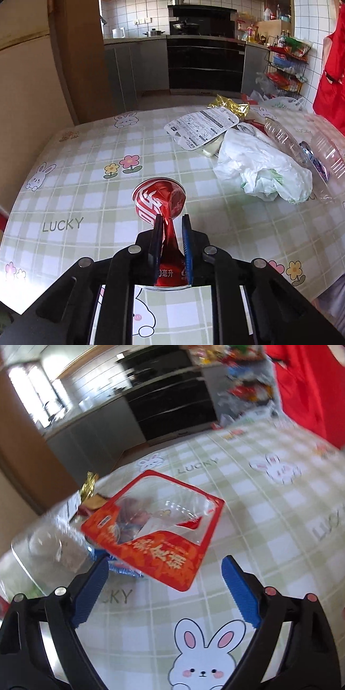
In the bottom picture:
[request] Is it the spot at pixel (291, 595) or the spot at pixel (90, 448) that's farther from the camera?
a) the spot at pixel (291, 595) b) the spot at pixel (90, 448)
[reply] b) the spot at pixel (90, 448)
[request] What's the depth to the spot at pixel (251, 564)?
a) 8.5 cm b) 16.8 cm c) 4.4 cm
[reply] b) 16.8 cm
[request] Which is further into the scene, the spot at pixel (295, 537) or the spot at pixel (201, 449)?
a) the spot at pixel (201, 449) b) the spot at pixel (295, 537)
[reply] a) the spot at pixel (201, 449)
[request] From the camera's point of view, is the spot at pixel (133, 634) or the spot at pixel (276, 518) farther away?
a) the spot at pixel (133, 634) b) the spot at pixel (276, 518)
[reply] b) the spot at pixel (276, 518)
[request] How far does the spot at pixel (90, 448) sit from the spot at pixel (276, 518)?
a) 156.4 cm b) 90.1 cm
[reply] a) 156.4 cm
